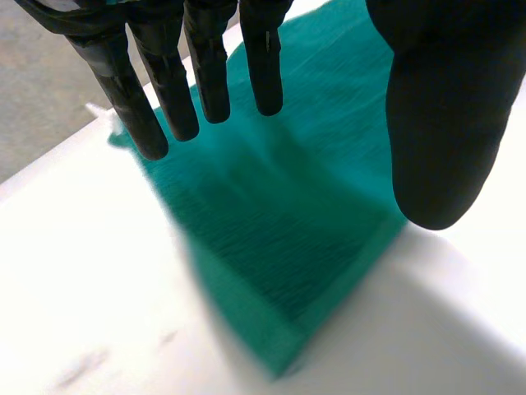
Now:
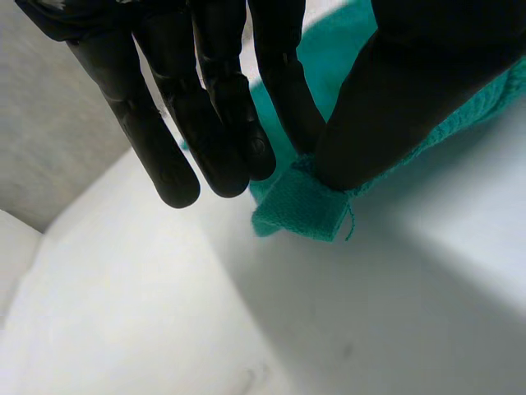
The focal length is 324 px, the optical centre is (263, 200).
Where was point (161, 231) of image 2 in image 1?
[64, 221]
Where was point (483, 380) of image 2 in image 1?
[258, 364]
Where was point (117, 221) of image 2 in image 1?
[30, 209]
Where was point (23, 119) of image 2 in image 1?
out of view
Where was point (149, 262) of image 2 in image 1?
[43, 251]
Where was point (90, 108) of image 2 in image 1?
[26, 90]
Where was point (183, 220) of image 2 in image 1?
[87, 212]
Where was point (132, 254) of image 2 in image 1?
[31, 242]
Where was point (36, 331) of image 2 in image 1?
out of view
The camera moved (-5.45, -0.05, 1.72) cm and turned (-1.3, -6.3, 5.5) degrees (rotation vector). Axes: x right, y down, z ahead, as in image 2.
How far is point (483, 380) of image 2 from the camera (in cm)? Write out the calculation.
Same point in image 1: (258, 364)
Lens distortion: small
Corrected for the turn = (258, 364) rotated by (1.3, 6.3, -5.5) degrees = (309, 354)
Parallax in x = 309 - 483 = -174 px
Pixels from centre = 309 - 263 = 46 px
Depth = (focal length * move right - pixels from centre * move ahead) / parallax = (324 * (-5.45) - 46 * 1.72) / (-174) = (-1765.8 - 79.12) / (-174) = -1844.92 / (-174) = 10.6 cm
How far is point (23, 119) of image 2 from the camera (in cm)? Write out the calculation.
Same point in image 1: out of view, so can't triangulate
Depth by eye ~ 54.6 cm
